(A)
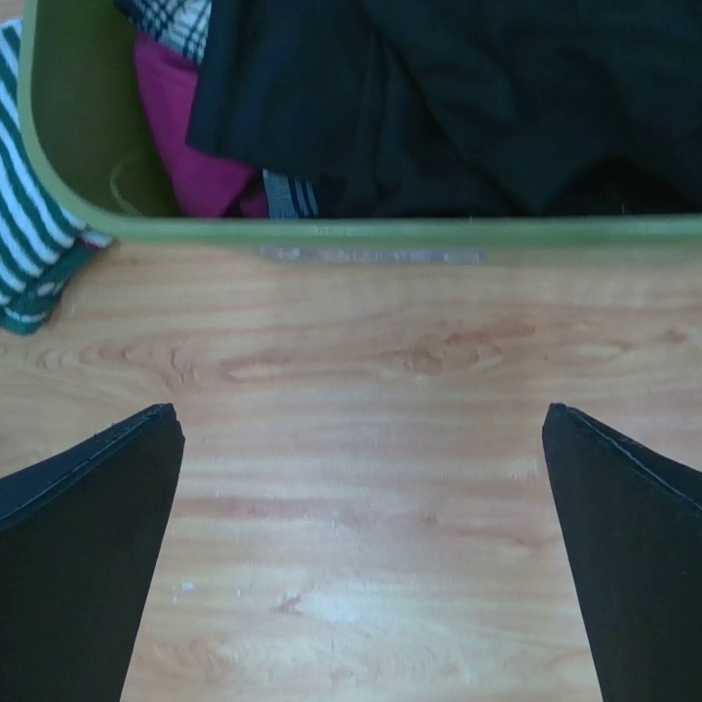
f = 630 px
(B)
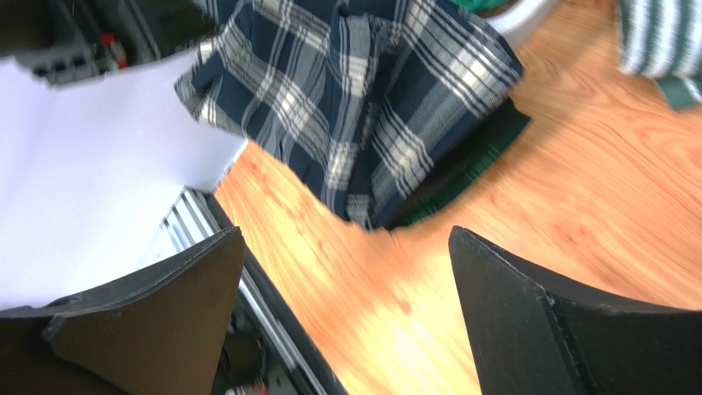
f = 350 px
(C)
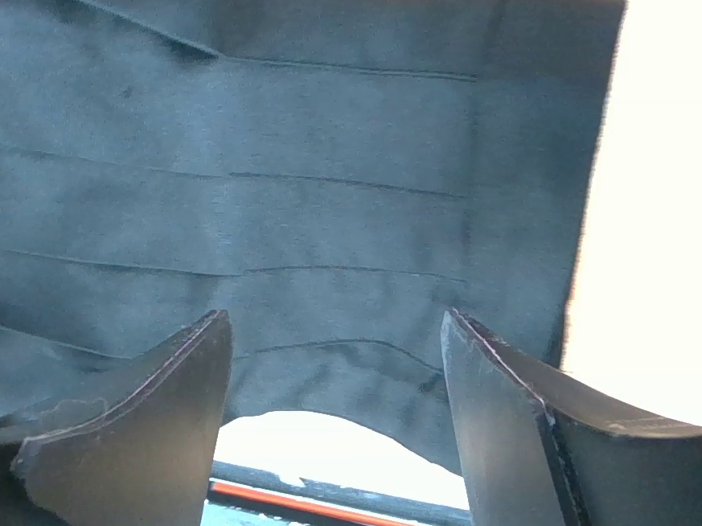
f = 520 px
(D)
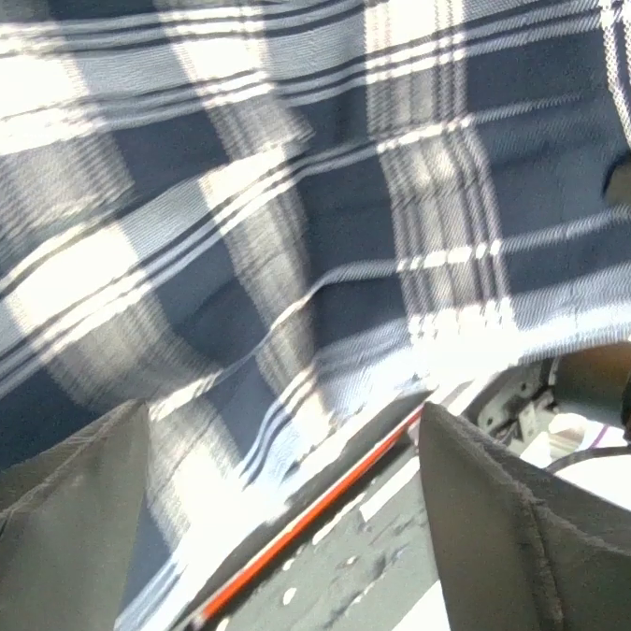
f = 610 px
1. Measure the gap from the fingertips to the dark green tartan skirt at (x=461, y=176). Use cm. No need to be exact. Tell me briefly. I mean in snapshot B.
Around 24 cm, I'd say.
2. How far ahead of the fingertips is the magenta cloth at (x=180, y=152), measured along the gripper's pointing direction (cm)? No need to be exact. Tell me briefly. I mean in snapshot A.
Roughly 20 cm ahead of the tips.
